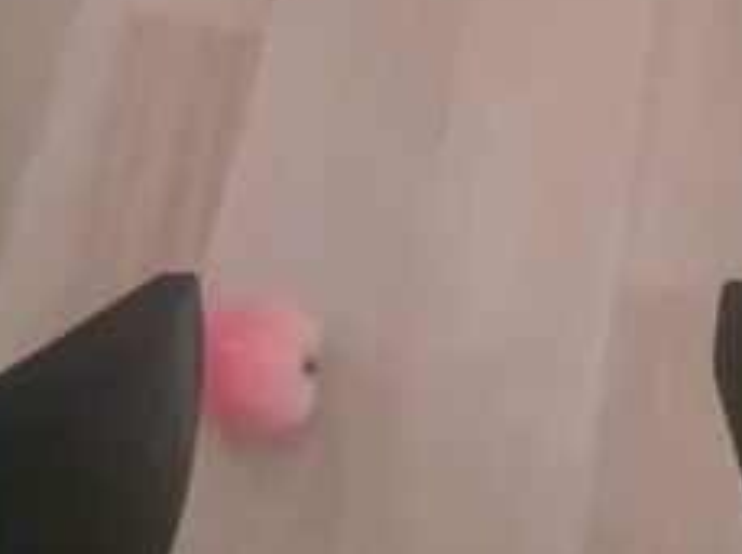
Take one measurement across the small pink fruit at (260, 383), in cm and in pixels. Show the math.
Real span ≈ 2.7 cm
Edge pixels: (258, 436), (263, 307)
Apparent span = sqrt((263 - 258)^2 + (436 - 307)^2) = 129 px
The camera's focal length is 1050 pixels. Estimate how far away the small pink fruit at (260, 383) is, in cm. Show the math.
Distance = focal length * real span / apparent span = 1050 * 2.7 / 129 = 22.0 cm
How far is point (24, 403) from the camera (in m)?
0.074
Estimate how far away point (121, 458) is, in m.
0.079
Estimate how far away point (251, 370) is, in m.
0.212
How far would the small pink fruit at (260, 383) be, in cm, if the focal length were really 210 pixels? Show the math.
Distance = focal length * real span / apparent span = 210 * 2.7 / 129 = 4.4 cm
